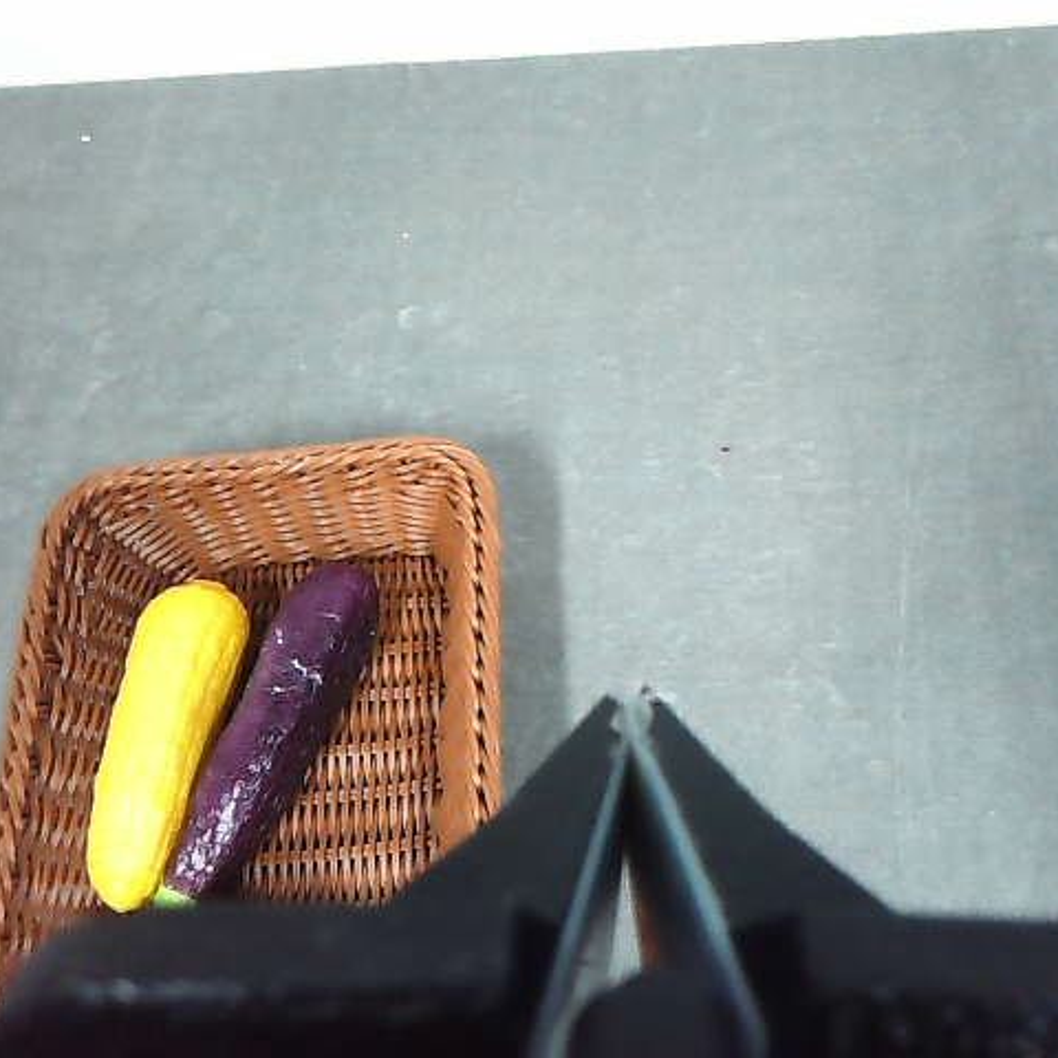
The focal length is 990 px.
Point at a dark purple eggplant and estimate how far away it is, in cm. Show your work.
Location: (274, 728)
Opposite edges: (234, 712), (315, 751)
Span in the image = √((315 − 234)² + (751 − 712)²) = 90 px
Actual span ≈ 3.5 cm
Distance from the camera = focal length × actual span / span in the image = 990 × 3.5 / 90 = 38.5 cm
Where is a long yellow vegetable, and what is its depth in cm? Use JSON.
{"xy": [168, 741], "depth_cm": 39.2}
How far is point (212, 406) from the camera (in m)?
0.51
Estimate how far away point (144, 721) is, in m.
0.39
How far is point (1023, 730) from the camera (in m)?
0.44
